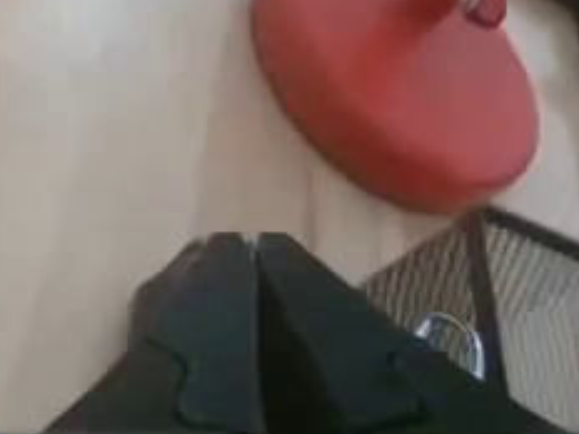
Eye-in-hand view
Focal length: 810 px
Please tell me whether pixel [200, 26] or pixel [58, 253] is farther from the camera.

pixel [200, 26]

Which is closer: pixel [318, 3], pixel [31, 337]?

pixel [31, 337]

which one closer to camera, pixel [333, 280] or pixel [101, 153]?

pixel [333, 280]

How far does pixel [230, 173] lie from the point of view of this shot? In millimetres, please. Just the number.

311

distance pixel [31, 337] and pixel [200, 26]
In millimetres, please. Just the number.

165

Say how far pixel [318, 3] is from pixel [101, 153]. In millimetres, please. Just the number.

129

